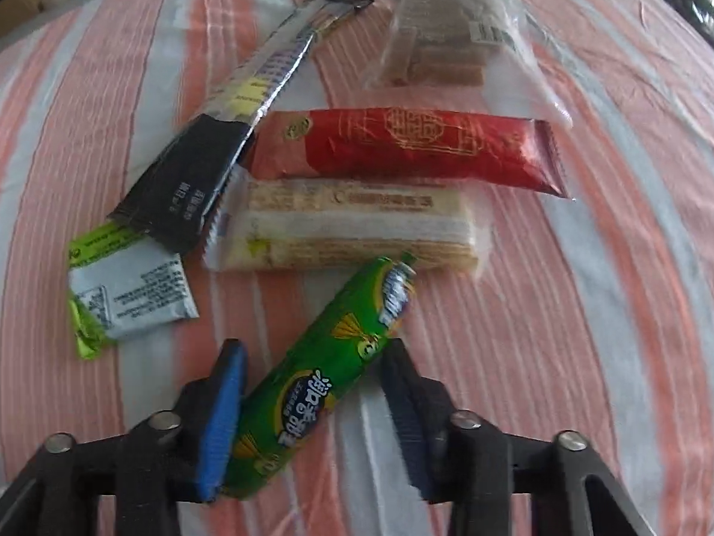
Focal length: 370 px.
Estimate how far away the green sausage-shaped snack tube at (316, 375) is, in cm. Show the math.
Actual size ≈ 2.1 cm
Opposite edges: (287, 351), (341, 396)
Apparent size = √((341 − 287)² + (396 − 351)²) = 70 px
Distance = focal length × actual size / apparent size = 370 × 2.1 / 70 = 11.1 cm
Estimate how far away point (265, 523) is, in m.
0.10
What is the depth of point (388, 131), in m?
0.13
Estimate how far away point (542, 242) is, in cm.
13.3
